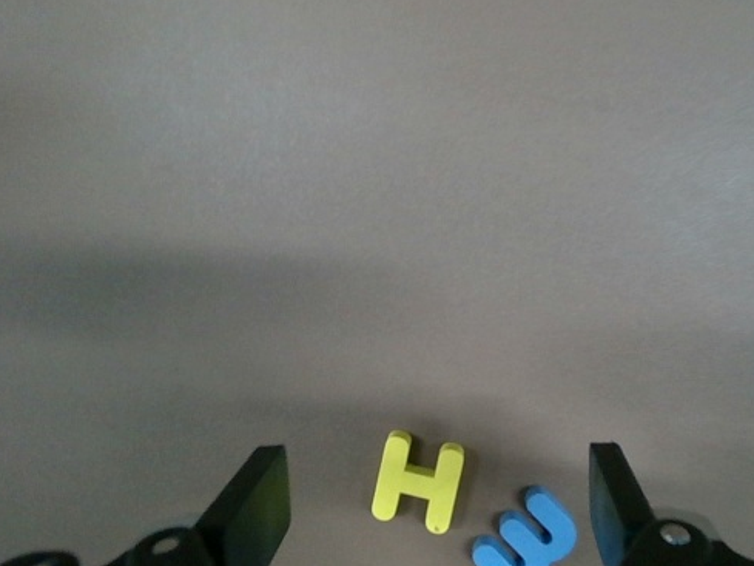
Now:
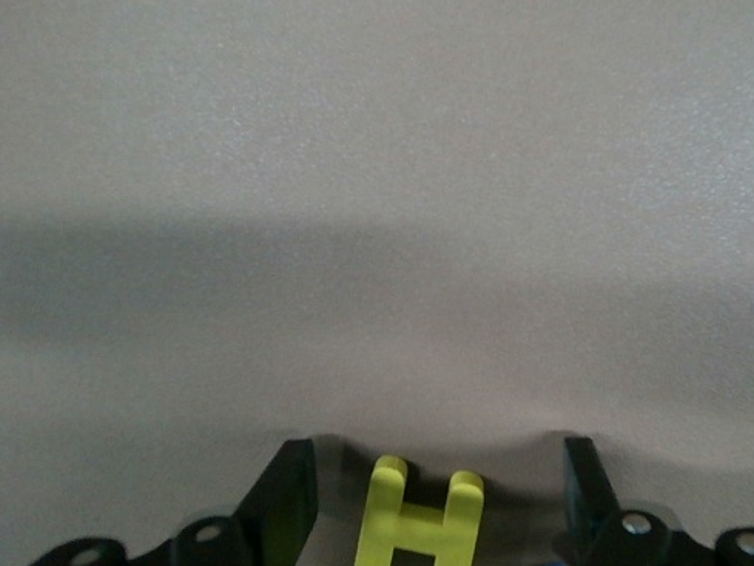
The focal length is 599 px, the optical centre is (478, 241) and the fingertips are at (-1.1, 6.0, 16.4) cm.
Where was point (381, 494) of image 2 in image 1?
[392, 455]
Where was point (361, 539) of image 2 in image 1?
[377, 485]
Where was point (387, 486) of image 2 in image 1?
[396, 450]
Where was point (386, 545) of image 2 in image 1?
[394, 490]
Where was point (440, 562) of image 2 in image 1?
[432, 504]
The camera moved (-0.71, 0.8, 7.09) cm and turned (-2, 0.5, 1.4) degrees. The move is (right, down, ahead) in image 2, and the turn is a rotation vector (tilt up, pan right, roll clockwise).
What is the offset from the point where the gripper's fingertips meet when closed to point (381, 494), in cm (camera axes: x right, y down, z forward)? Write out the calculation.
Match in image 1: (392, 455)
Lens distortion: small
Without the rotation = (392, 455) rotated by (2, -0.5, -1.4) degrees = (393, 434)
Parallax in y = 434 − 494 = -60 px
Pixels from centre = 434 − 241 = 193 px
Depth = (focal length × move down − pixels from centre × move ahead) / parallax = (599 × 0.8 − 193 × 7.09) / (-60) = (479.2 − 1368.37) / (-60) = -889.17 / (-60) = 14.8 cm
Right of the camera = (x − centre x) × depth / focal length = (381 − 478) × 14.8 / 599 = -2.4 cm
Down from the camera = (y − centre y) × depth / focal length = (494 − 241) × 14.8 / 599 = 6.3 cm
From the fingertips = (right, down, depth) − fingertips = (-2.4, 6.3, 14.8) − (-1.1, 6.0, 16.4) = (-1.3, 0.3, -1.6) cm
Would the fingertips close on that exact spot? yes
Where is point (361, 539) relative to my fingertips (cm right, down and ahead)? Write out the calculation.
Match in image 1: (377, 485)
Lens distortion: small
Without the rotation = (377, 485) rotated by (2, -0.5, -1.4) degrees = (379, 464)
Parallax in y = 464 − 539 = -75 px
Pixels from centre = 464 − 241 = 223 px
Depth = (focal length × move down − pixels from centre × move ahead) / parallax = (599 × 0.8 − 223 × 7.09) / (-75) = (479.2 − 1581.07) / (-75) = -1101.87 / (-75) = 14.7 cm
Right of the camera = (x − centre x) × depth / focal length = (361 − 478) × 14.7 / 599 = -2.9 cm
Down from the camera = (y − centre y) × depth / focal length = (539 − 241) × 14.7 / 599 = 7.3 cm
From the fingertips = (right, down, depth) − fingertips = (-2.9, 7.3, 14.7) − (-1.1, 6.0, 16.4) = (-1.8, 1.3, -1.7) cm
Would the fingertips close on that exact spot? maybe
